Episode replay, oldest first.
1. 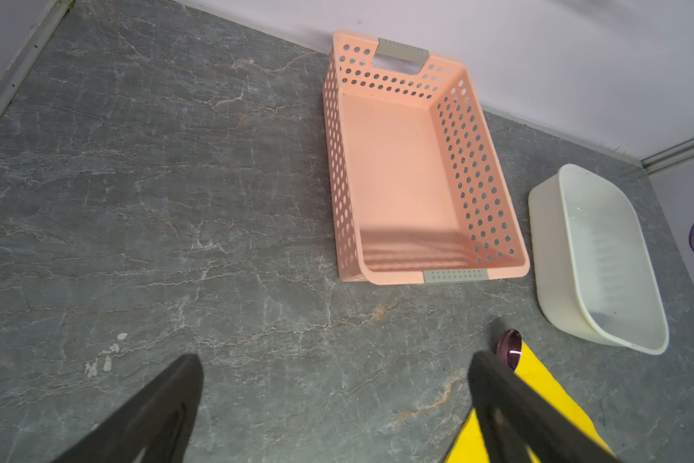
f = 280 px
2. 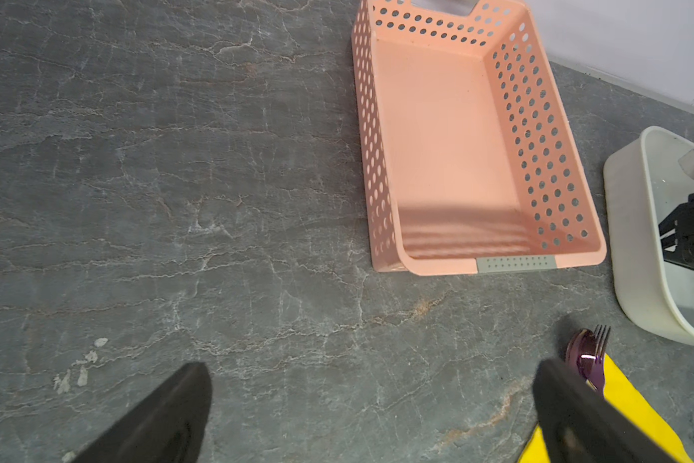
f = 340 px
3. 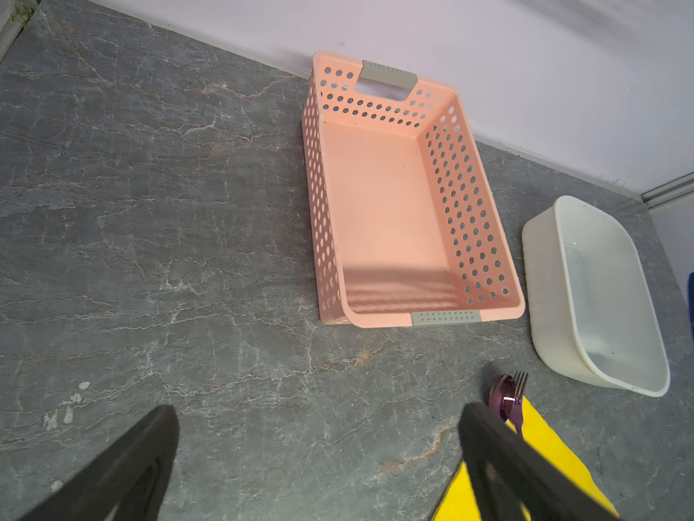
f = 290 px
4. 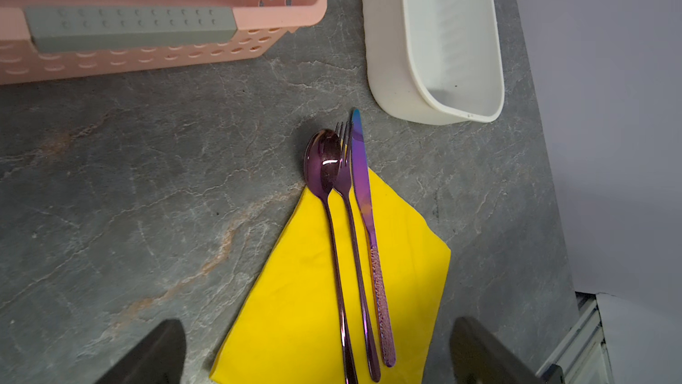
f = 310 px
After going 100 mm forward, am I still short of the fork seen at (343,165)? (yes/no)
yes
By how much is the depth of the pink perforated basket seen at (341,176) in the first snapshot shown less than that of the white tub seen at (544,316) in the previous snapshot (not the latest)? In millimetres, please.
82 mm
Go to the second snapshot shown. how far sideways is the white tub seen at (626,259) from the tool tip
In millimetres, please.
311 mm right
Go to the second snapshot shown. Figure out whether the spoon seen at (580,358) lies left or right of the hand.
right
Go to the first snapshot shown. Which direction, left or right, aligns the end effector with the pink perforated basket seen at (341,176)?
right
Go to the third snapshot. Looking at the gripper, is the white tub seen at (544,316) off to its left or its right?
right
